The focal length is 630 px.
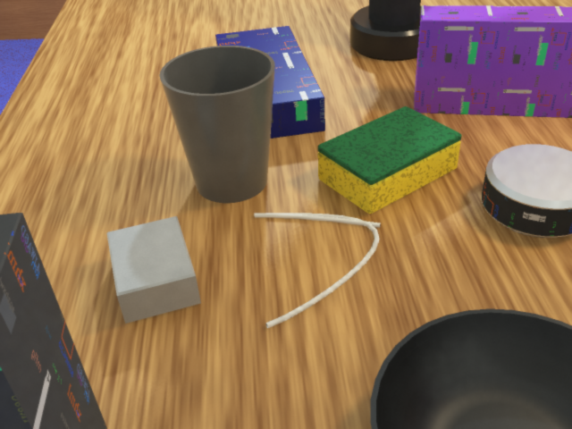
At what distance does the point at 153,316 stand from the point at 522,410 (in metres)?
0.240

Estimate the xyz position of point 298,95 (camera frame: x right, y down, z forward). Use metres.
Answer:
(0.012, -0.113, 0.595)

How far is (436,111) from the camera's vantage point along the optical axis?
62.6 cm

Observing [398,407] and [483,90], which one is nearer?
[398,407]

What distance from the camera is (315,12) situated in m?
0.863

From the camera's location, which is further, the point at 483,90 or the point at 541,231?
the point at 483,90

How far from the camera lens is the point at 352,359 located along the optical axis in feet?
1.286

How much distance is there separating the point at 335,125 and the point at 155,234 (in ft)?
0.796

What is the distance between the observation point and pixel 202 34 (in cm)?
82.3

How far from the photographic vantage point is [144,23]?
0.864 metres

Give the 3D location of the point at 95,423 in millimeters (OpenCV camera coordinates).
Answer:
(-100, 109, 329)

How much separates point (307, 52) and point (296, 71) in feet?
0.447

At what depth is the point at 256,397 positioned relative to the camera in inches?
14.71

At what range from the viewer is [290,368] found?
1.276 ft

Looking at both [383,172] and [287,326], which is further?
[383,172]

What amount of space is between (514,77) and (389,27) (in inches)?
7.17

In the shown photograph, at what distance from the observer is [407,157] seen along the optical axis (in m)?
0.504
